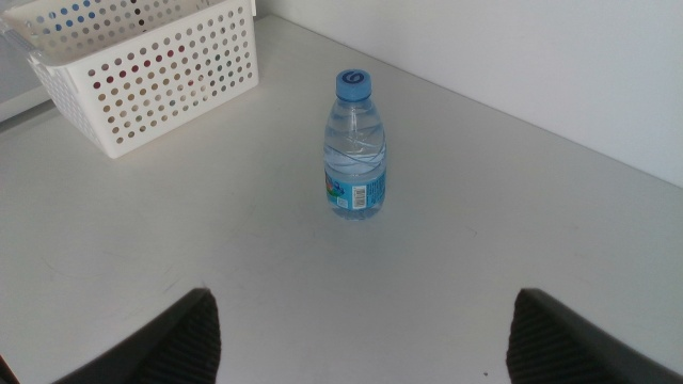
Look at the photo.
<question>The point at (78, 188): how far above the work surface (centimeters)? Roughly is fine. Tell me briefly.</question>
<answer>Its height is 0 centimetres.</answer>
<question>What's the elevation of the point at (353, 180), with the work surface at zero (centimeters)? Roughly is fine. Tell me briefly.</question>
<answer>It's 8 centimetres up.</answer>
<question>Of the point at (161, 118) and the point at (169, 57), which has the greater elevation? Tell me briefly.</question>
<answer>It's the point at (169, 57).</answer>
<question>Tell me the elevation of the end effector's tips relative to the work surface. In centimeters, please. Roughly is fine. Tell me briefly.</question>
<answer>The tips are 30 centimetres up.</answer>
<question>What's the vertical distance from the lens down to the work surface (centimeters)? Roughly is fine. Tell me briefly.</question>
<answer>It's 40 centimetres up.</answer>
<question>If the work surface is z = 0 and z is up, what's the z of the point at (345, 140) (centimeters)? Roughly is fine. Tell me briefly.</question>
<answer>Its height is 12 centimetres.</answer>
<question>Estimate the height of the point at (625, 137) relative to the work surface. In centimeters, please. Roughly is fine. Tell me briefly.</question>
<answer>It's 4 centimetres up.</answer>
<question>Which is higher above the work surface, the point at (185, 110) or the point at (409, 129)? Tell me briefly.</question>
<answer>It's the point at (185, 110).</answer>
